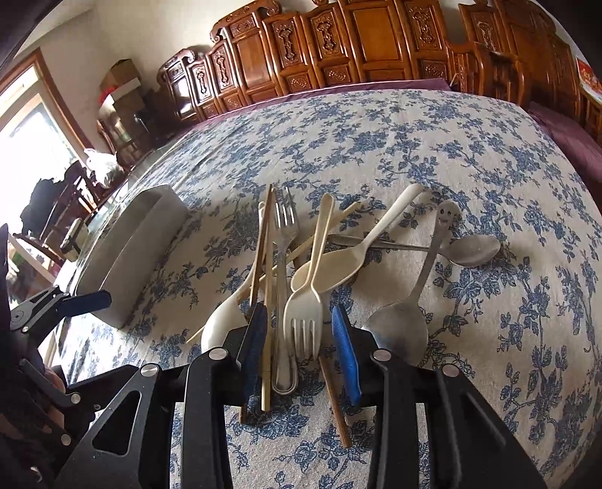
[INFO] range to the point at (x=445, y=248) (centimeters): 15.4
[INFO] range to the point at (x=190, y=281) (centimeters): 22.2
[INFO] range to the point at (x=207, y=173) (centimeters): 37.8
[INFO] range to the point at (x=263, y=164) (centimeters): 32.4
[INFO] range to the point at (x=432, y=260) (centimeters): 15.0
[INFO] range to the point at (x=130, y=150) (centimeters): 133.0
